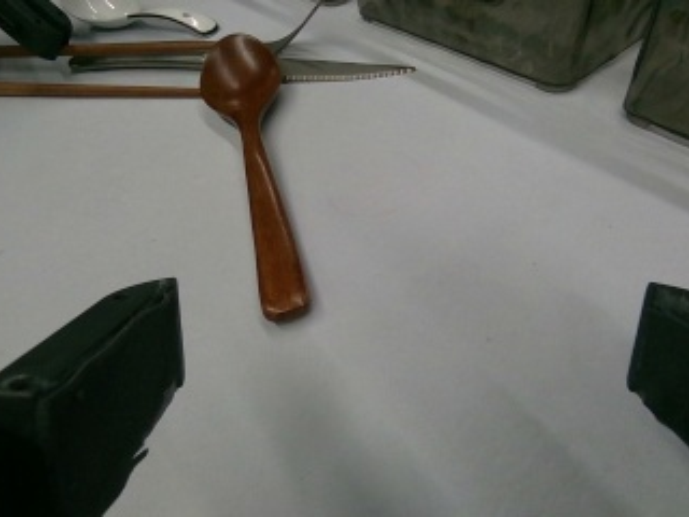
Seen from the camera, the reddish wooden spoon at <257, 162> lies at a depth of 7.8 inches.
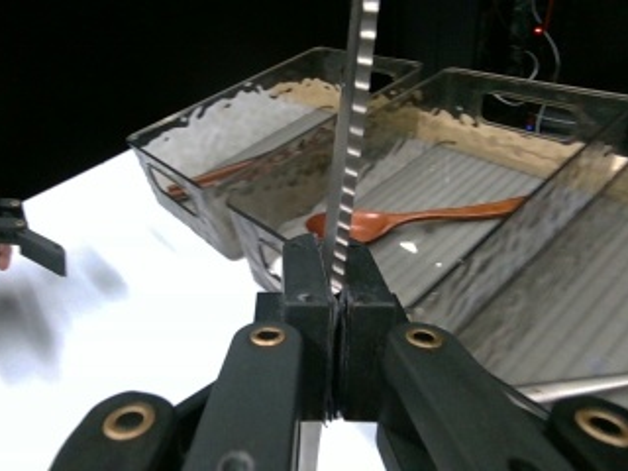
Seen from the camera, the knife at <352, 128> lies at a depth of 3.1 inches.
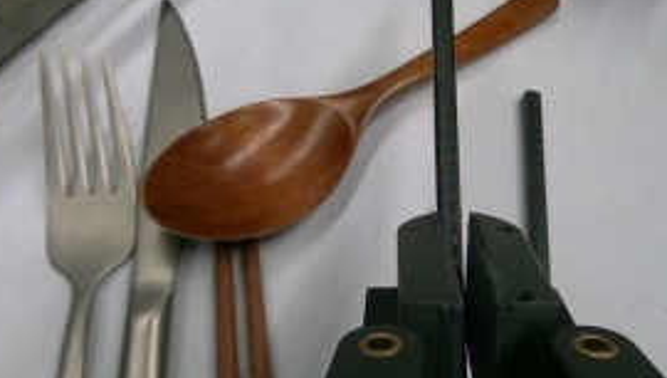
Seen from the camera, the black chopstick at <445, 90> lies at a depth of 4.6 inches.
